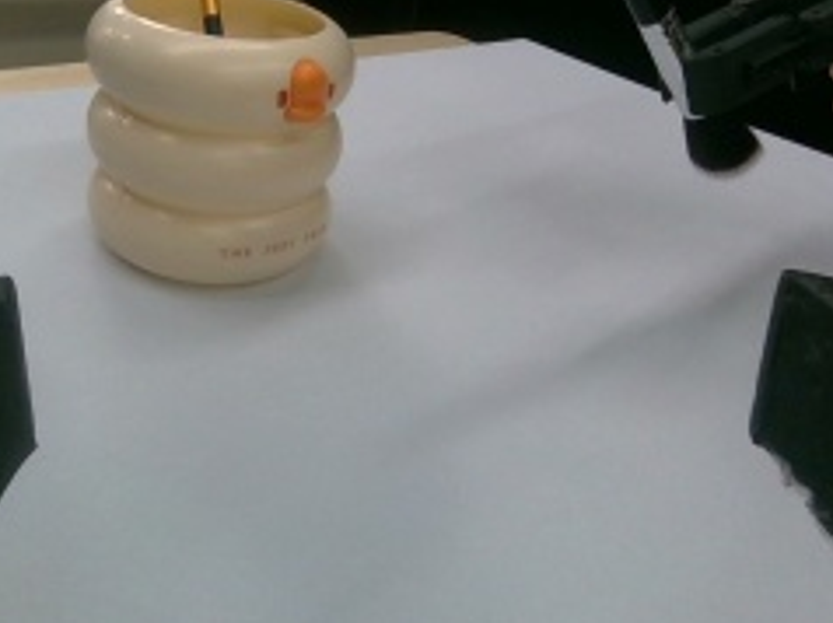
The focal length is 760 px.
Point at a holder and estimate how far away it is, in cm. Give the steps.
Pixel: (211, 148)
Edges: (92, 105), (341, 146)
Apparent size = sqrt((341 - 92)^2 + (146 - 105)^2) = 252 px
Physical size ≈ 9.6 cm
Depth = focal length * physical size / apparent size = 760 * 9.6 / 252 = 29.0 cm
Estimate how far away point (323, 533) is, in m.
0.210
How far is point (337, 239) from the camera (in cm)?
35.1
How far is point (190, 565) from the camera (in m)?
0.196
